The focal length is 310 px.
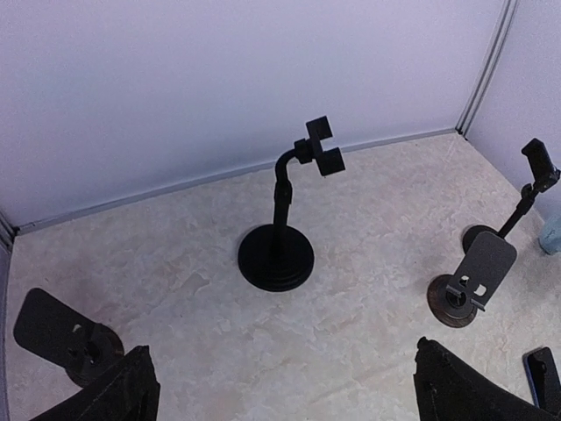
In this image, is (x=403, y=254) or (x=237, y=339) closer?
(x=237, y=339)

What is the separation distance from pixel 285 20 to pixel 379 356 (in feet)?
1.667

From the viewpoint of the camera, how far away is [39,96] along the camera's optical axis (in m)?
0.333

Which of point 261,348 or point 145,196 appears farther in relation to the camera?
point 145,196

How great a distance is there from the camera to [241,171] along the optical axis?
60.1cm

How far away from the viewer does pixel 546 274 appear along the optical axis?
464mm

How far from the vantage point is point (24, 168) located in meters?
0.393

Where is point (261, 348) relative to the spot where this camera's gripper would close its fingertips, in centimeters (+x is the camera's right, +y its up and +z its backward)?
(-2.7, -12.4, -27.3)

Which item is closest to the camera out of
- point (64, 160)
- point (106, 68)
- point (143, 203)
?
point (106, 68)

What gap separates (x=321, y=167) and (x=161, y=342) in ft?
0.963

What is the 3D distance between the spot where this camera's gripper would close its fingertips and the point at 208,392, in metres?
0.296

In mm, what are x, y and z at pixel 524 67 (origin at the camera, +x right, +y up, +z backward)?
(628, 372, -565)

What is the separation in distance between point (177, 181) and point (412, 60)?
21.62 inches

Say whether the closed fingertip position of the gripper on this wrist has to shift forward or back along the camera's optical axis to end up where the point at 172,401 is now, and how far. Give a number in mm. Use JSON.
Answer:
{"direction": "forward", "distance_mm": 214}

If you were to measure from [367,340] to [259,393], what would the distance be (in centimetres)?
15.8

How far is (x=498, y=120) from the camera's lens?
70.2cm

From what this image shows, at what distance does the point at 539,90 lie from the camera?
1.800 feet

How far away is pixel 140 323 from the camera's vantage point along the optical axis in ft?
1.219

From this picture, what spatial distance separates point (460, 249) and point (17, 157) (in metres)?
0.784

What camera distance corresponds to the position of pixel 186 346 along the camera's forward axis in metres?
0.359

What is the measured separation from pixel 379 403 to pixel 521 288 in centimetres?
35.7

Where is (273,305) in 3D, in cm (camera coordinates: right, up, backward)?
(-1.2, -12.9, -41.0)

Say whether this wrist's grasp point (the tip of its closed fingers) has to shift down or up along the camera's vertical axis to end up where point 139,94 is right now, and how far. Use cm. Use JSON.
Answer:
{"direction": "up", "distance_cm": 22.8}

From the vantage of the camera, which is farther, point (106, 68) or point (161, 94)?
point (161, 94)

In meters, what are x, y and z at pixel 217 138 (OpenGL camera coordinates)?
(-0.115, 0.131, -0.539)

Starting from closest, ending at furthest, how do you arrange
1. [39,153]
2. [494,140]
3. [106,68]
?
[106,68] → [39,153] → [494,140]

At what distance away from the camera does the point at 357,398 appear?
327 mm
